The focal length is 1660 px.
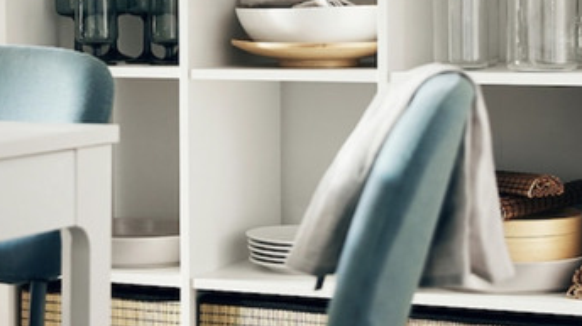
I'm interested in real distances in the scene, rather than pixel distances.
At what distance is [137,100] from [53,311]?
21.4 inches

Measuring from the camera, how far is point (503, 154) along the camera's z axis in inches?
126

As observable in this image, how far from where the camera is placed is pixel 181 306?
301 cm

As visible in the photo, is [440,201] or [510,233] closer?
[440,201]

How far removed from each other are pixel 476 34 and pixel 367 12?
0.21 meters

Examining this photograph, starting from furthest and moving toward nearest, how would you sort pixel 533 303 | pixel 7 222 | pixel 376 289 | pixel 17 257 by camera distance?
pixel 533 303
pixel 17 257
pixel 7 222
pixel 376 289

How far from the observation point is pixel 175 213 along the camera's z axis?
3.48m

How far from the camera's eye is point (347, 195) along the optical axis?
1.60 m

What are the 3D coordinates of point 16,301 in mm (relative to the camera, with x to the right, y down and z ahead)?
(-525, 265, 3180)

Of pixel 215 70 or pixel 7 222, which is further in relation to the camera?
pixel 215 70

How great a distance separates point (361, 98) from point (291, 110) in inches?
6.0

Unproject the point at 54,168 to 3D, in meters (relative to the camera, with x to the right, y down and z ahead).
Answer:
(-0.26, 0.01, 1.85)

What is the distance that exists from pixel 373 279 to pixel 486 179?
0.20 metres

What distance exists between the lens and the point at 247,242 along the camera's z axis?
126 inches

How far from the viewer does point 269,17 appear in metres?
3.00

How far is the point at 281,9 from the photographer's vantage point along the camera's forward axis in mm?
2993

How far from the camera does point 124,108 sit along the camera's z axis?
3457 millimetres

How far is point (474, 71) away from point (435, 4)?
0.20m

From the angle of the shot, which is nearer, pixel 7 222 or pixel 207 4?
pixel 7 222

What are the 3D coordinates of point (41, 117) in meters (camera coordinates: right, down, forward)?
(-0.35, -0.06, 2.32)

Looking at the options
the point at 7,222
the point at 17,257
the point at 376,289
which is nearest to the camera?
the point at 376,289

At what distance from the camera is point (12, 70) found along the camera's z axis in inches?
94.4

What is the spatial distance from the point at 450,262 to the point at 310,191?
1.77 metres
